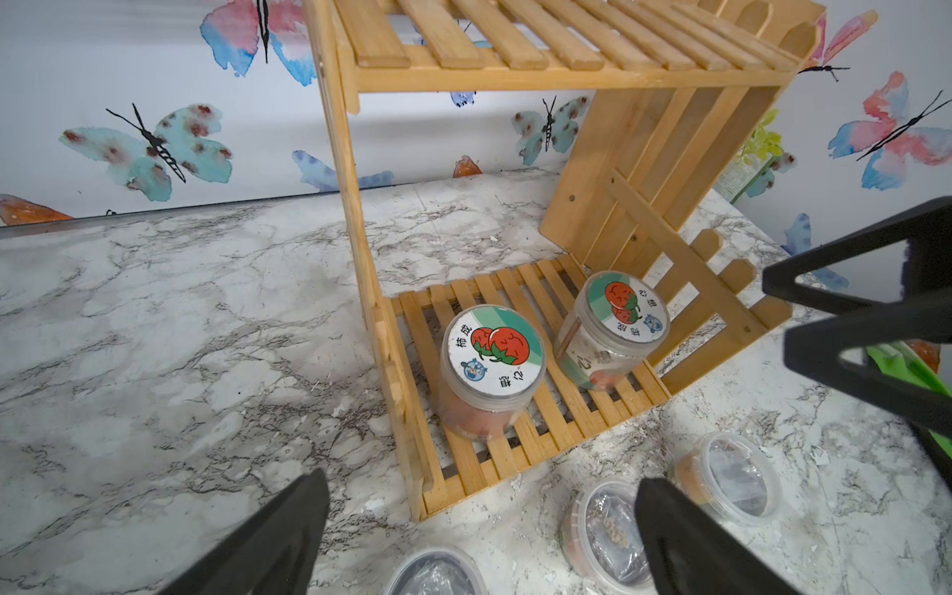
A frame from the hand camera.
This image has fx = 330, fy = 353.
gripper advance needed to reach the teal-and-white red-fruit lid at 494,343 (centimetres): 15.8
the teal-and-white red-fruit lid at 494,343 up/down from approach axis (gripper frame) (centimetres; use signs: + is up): -5.7
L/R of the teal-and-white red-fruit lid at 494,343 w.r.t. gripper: right
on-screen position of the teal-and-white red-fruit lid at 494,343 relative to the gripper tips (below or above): above
